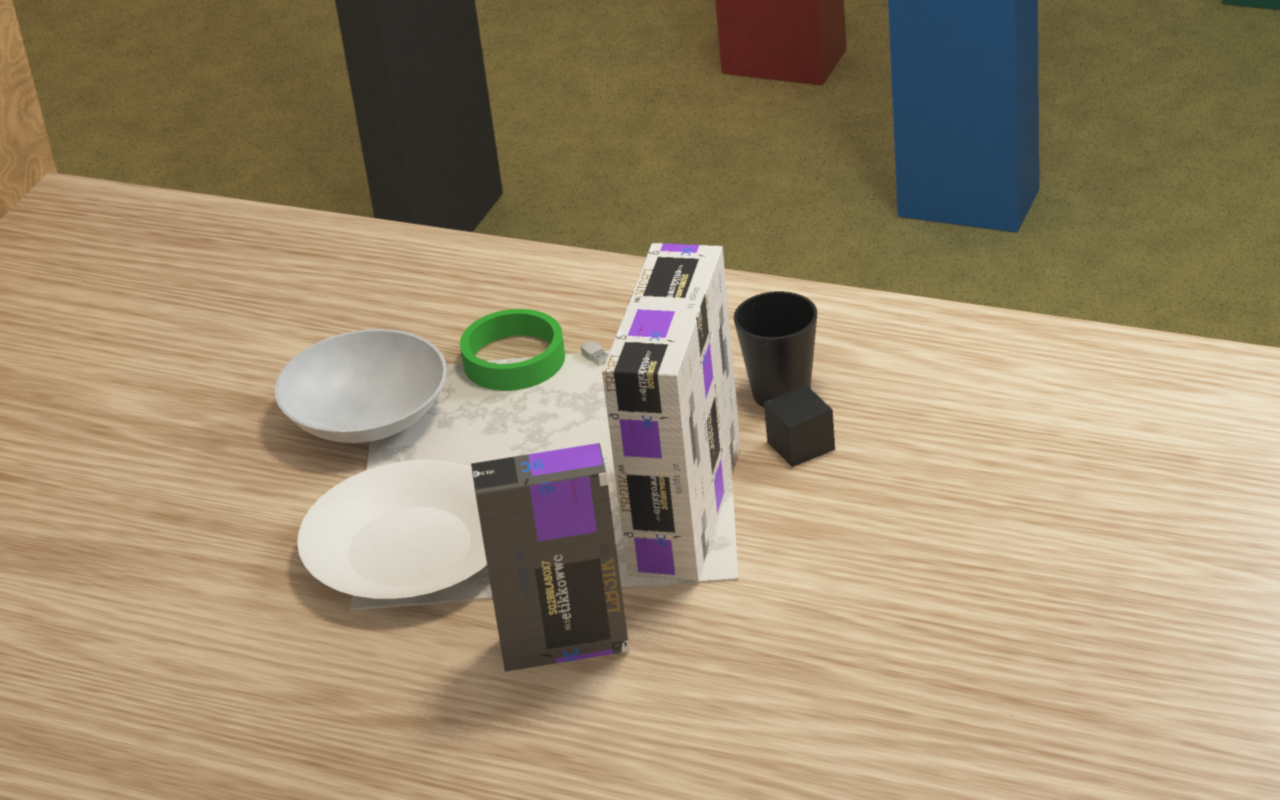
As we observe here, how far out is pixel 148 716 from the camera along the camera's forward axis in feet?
6.787

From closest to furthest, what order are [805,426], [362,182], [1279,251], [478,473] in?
[478,473]
[805,426]
[1279,251]
[362,182]

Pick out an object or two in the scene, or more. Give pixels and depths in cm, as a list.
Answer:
- box (551, 556): 201.1 cm

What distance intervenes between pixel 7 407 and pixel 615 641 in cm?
67.1

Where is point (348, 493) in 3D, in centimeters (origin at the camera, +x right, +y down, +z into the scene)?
(-24.0, 7.7, 223.4)

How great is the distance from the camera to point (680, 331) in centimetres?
205.8

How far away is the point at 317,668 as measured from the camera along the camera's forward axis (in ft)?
6.873

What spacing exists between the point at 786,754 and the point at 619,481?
258mm

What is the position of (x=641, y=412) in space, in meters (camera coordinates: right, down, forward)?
(0.001, 0.009, 2.041)

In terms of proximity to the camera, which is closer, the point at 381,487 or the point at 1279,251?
the point at 381,487

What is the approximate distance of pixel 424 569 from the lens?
216.9cm

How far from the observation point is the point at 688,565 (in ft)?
6.968

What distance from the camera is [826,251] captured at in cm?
411.4

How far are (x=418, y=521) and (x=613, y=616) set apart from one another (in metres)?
0.241

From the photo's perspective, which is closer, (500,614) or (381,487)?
(500,614)

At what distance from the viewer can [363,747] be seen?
2.019m

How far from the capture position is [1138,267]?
4002mm

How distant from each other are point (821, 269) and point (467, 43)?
0.639 meters
